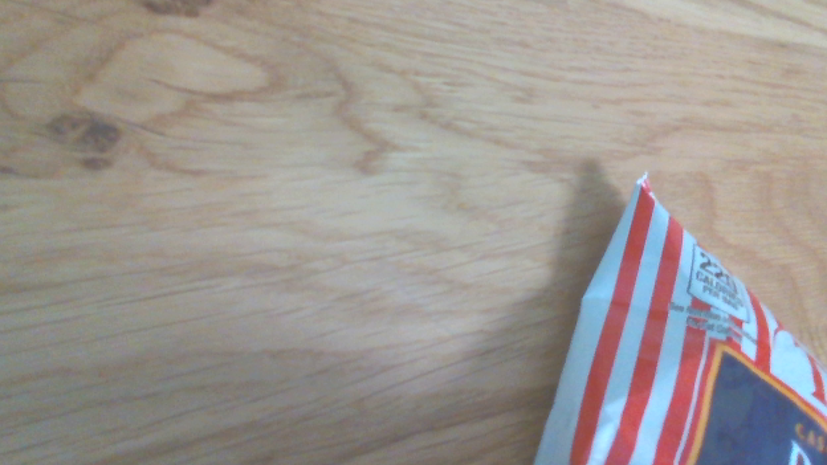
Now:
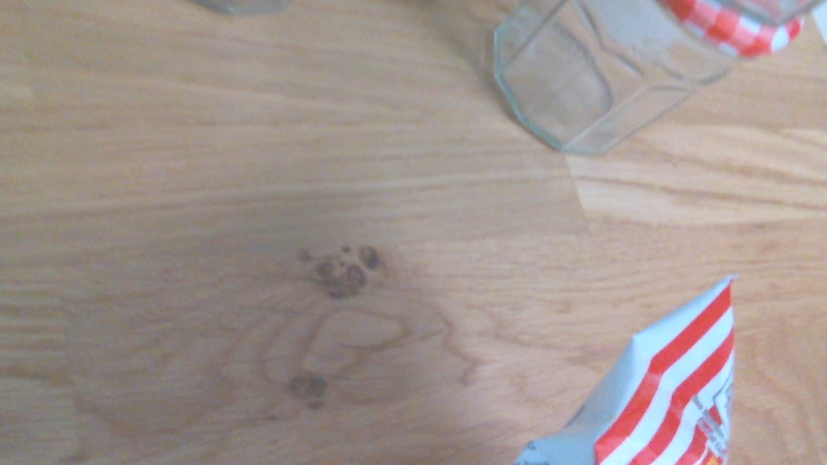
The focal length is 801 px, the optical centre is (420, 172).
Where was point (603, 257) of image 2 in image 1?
[582, 43]
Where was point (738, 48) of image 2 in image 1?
out of view
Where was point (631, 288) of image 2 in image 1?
[617, 88]
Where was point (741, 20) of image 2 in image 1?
out of view
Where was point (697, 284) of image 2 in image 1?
[704, 99]
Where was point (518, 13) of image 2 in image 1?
out of view
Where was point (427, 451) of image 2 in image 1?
[295, 257]
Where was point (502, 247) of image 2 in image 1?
out of view
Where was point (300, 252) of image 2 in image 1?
out of view
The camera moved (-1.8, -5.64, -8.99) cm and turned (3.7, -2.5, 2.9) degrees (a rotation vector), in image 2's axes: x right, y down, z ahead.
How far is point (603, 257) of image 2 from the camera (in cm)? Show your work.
Match in image 1: (582, 43)
Lens distortion: small
Without the rotation = (582, 43) rotated by (-3.7, 2.5, -2.9) degrees = (612, 86)
Parallax in y = 86 - 257 = -171 px
Pixels from centre = 86 - 172 = -86 px
Depth = (focal length * move down - pixels from centre * move ahead) / parallax = (801 * (-5.64) - (-86) * (-8.99)) / (-171) = (-4517.64 - 773.14) / (-171) = -5290.78 / (-171) = 30.9 cm
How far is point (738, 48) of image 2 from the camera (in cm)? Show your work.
Match in image 1: out of view, so can't triangulate
Depth: about 25.0 cm
